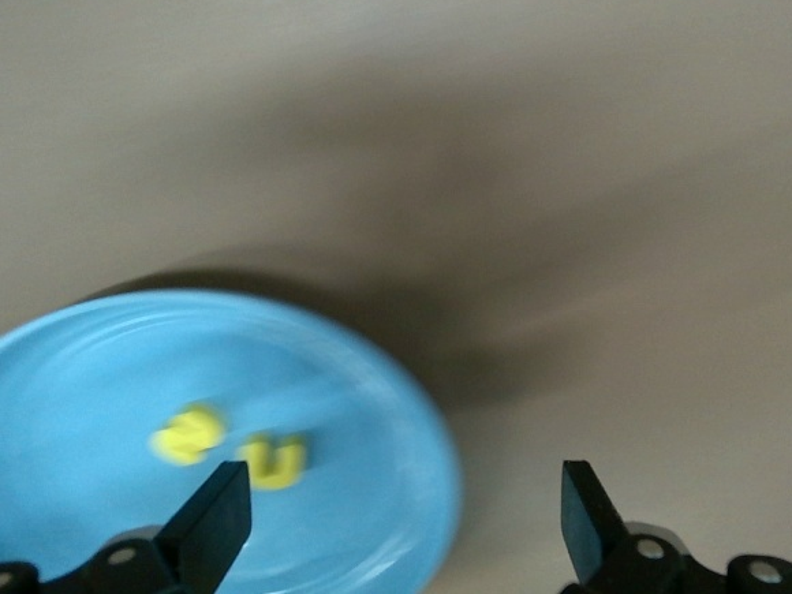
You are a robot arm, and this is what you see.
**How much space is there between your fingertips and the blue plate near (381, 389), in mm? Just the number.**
48

